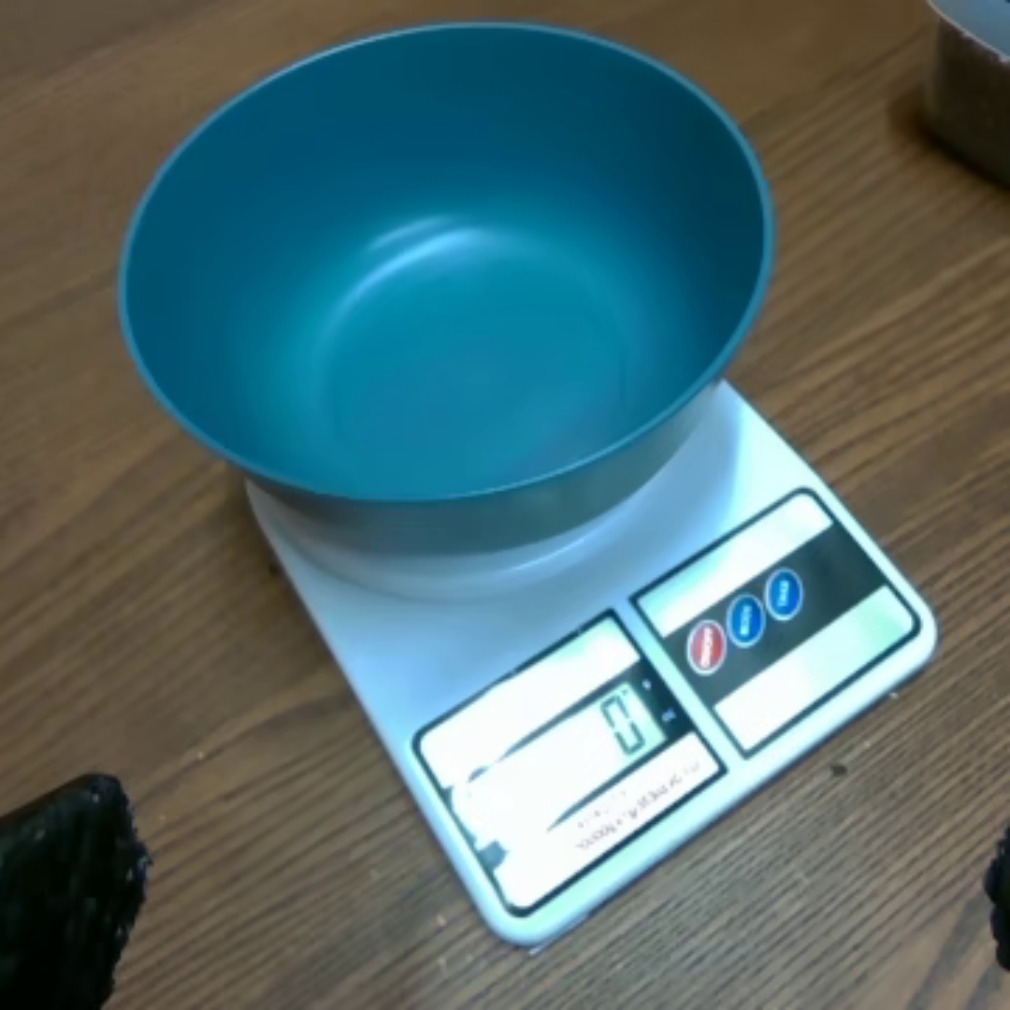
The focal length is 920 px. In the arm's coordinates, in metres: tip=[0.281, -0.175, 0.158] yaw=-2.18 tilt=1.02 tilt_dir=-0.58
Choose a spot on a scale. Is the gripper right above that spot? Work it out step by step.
Scale: pixel (604, 671)
Spot straight below the gripper: (608, 977)
Gap right in the picture ~ 0.000 m
Gap up in the picture ~ 0.075 m
Picture right, in the arm's axes = (cos(yaw), sin(yaw)) = (cos(-2.18), sin(-2.18)) = (-0.572, -0.820)
Picture up, in the arm's axes = (-sin(yaw), cos(yaw)) = (0.820, -0.572)
Move = gap right * picture right + gap up * picture up = 0.000 * (-0.572, -0.820) + 0.075 * (0.820, -0.572) = (0.061, -0.043) m
Goal = tip + move = (0.281, -0.175) + (0.061, -0.043) = (0.342, -0.218) m
Distance to move = sqrt(0.061**2 + (-0.043)**2) = 0.075 m
Lined up (within 0.02 m)? 0.075 >= 0.02, so no
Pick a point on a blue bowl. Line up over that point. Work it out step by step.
Blue bowl: pixel (450, 251)
Spot straight below the gripper: (608, 977)
Gap right in the picture ~ -0.052 m
Gap up in the picture ~ 0.218 m
Picture right, in the arm's axes = (cos(yaw), sin(yaw)) = (cos(-2.18), sin(-2.18)) = (-0.572, -0.820)
Picture up, in the arm's axes = (-sin(yaw), cos(yaw)) = (0.820, -0.572)
Move = gap right * picture right + gap up * picture up = -0.052 * (-0.572, -0.820) + 0.218 * (0.820, -0.572) = (0.209, -0.082) m
Goal = tip + move = (0.281, -0.175) + (0.209, -0.082) = (0.490, -0.257) m
Distance to move = sqrt(0.209**2 + (-0.082)**2) = 0.225 m
Lined up already (within 0.02 m)? 0.225 >= 0.02, so no
